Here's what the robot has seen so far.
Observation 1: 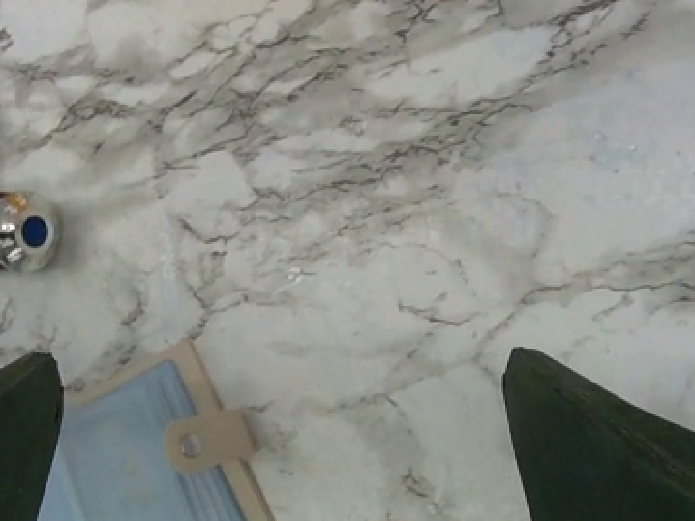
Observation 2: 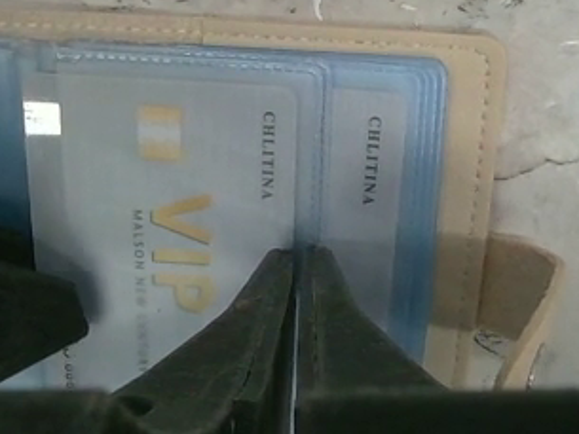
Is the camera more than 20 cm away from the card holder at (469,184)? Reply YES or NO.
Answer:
NO
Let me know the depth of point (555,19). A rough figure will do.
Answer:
13 cm
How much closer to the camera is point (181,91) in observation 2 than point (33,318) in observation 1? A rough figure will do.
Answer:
23 cm
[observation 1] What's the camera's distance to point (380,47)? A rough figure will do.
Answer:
32 cm
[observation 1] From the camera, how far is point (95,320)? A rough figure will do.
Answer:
37 cm
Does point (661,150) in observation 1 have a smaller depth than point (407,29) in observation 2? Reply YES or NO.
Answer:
NO
